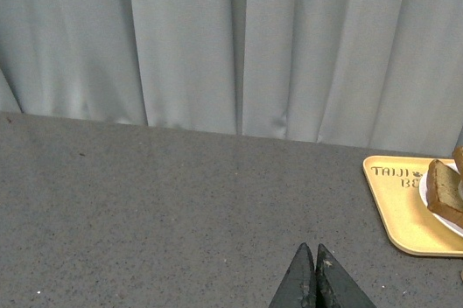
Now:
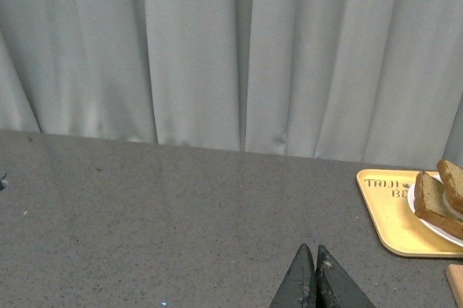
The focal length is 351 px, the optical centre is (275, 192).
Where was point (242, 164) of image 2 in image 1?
[238, 150]
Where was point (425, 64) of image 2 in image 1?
[442, 39]
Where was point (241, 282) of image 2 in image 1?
[232, 284]
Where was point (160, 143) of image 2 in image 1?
[150, 125]
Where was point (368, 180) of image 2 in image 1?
[376, 168]
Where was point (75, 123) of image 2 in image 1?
[59, 104]
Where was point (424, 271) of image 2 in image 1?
[437, 272]
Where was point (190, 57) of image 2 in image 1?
[180, 30]
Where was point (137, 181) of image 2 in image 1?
[123, 168]
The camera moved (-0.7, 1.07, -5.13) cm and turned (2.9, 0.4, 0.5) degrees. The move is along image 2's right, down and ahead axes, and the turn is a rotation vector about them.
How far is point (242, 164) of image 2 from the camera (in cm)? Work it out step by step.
Match in image 1: (238, 150)
Lens distortion: small
Without the rotation = (238, 150) rotated by (-2.9, -0.4, -0.5) degrees = (235, 168)
Disparity in x = 235 − 242 = -7 px, too small to triangulate
Depth ≈ 69.5 cm
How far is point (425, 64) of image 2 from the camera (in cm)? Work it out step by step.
Match in image 1: (442, 39)
Lens distortion: small
Without the rotation = (442, 39) rotated by (-2.9, -0.4, -0.5) degrees = (434, 59)
Disparity in x = 434 − 425 = 9 px, too small to triangulate
Depth ≈ 59.9 cm
